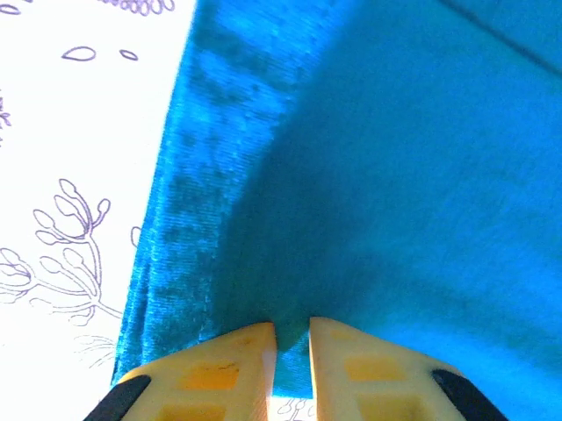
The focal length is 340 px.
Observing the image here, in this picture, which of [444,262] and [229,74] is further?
[444,262]

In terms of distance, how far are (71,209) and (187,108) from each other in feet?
0.111

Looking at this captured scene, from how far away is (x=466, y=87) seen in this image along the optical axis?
80mm

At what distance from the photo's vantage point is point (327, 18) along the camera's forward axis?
0.071 m

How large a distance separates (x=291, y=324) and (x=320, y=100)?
0.057 meters

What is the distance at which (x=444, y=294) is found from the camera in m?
0.096

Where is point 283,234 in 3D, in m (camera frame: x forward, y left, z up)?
(0.083, 0.000, -0.006)

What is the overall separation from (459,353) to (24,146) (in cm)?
12.8

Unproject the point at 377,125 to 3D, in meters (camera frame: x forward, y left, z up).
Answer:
(0.079, -0.022, 0.020)

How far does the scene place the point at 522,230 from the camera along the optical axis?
3.72 inches

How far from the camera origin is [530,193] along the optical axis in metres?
0.091

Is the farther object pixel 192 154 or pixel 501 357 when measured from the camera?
pixel 501 357

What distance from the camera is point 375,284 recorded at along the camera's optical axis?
3.57 inches

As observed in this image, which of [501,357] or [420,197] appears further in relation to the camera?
[501,357]

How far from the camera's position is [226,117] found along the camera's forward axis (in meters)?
0.074

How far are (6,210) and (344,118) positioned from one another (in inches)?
2.99

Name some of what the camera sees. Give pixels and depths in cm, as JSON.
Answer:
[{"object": "t-shirt", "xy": [395, 175], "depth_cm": 8.4}]

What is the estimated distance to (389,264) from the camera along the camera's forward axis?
90 millimetres
